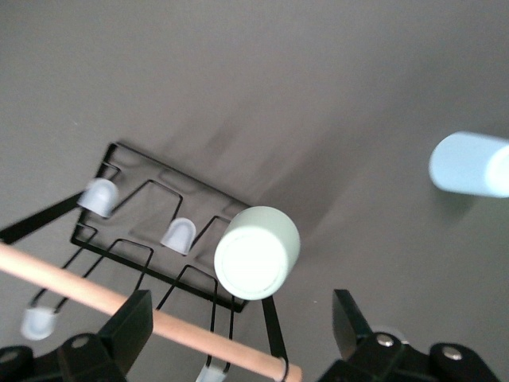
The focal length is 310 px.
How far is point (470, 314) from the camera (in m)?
0.451
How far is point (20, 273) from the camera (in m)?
0.191
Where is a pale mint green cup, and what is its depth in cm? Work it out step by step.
Location: (255, 251)
Opposite edges: (224, 234), (290, 272)
Size in the image = √((290 - 224)² + (272 - 234)²) = 76 px
Actual size ≈ 5.8 cm
Distance from the camera = focal length · actual size / size in the image = 310 · 5.8 / 76 = 23.7 cm
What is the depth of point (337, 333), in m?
0.139
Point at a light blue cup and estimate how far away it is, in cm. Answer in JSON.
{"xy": [472, 164], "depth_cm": 33.8}
